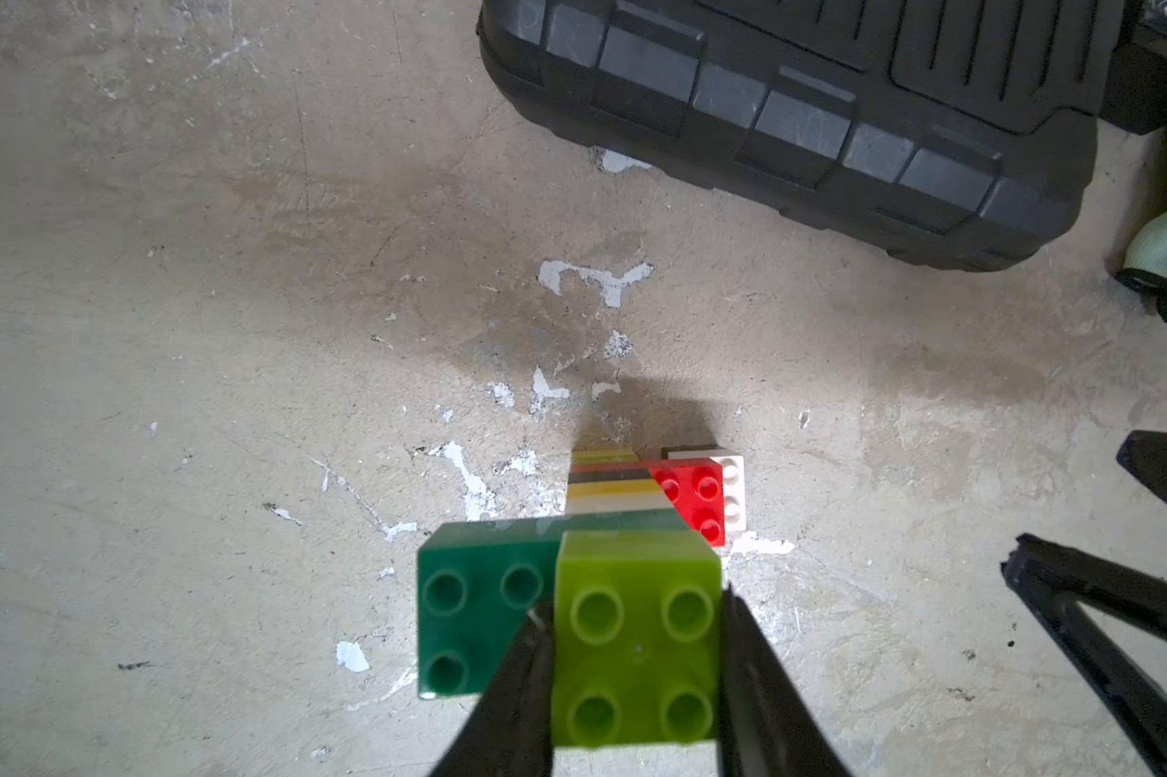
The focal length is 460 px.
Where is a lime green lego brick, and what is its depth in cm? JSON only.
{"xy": [636, 671], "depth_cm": 8.2}
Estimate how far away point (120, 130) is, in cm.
21.6
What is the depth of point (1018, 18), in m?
0.20
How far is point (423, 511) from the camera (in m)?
0.23
